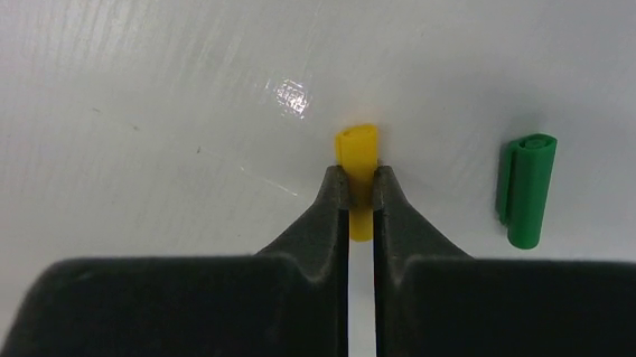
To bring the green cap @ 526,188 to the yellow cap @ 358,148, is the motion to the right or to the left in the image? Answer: left
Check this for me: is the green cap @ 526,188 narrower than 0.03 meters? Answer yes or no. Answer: yes
